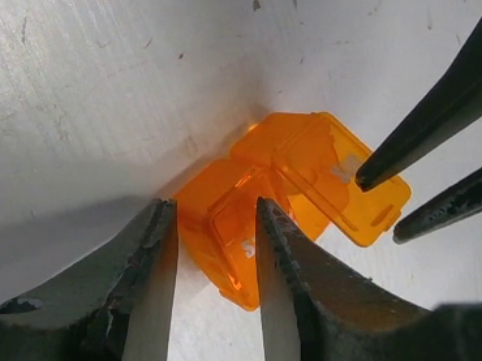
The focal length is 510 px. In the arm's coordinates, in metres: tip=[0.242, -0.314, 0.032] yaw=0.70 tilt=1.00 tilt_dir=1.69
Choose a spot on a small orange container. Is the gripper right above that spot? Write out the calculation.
Small orange container: pixel (298, 160)
Spot straight below the gripper: (214, 209)
Error right in the image ≈ 0.022 m
Error up in the image ≈ 0.014 m
Image right, in the arm's axes = (cos(yaw), sin(yaw)) = (cos(0.70), sin(0.70)) = (0.765, 0.644)
Image up, in the arm's axes = (-sin(yaw), cos(yaw)) = (-0.644, 0.765)
Move = error right × image right + error up × image up = 0.022 × (0.765, 0.644) + 0.014 × (-0.644, 0.765) = (0.008, 0.025) m
Goal = tip + move = (0.242, -0.314) + (0.008, 0.025) = (0.250, -0.289) m
Distance to move = √(0.008² + 0.025²) = 0.026 m
Lined up (within 0.02 m)? 0.026 ≥ 0.02, so no
